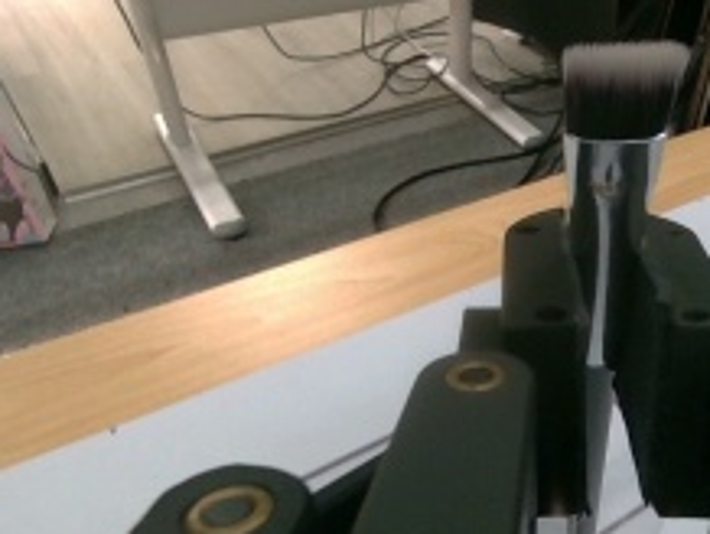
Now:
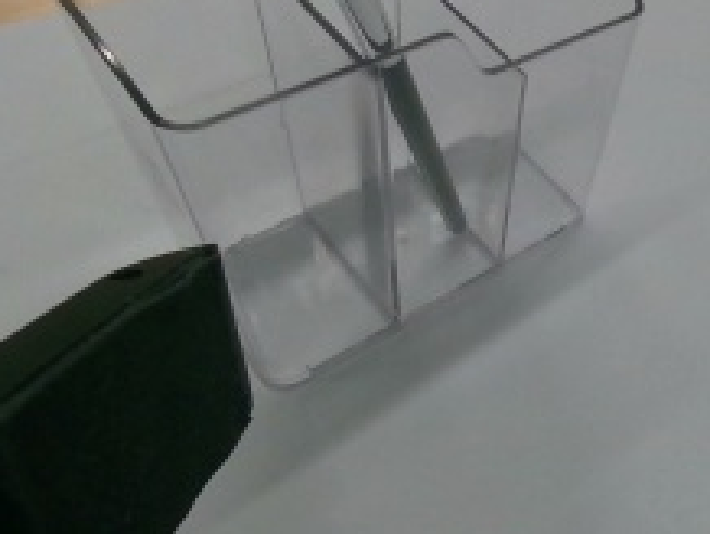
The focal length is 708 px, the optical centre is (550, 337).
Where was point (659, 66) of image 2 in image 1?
hidden
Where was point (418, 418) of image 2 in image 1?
out of view
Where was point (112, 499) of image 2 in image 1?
on the gripper
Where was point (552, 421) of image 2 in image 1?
out of view
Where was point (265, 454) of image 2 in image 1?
out of view
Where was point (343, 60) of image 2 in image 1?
out of view
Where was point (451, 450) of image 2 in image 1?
out of view
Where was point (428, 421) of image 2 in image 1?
out of view
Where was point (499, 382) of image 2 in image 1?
out of view
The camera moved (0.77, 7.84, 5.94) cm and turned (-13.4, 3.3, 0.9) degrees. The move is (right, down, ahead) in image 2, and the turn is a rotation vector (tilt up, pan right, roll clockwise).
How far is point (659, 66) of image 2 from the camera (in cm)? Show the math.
Match in image 1: hidden, so can't triangulate
Depth by eye ≈ 31.7 cm
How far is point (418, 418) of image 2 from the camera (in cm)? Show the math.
Match in image 1: out of view, so can't triangulate
Depth by eye ≈ 21.0 cm
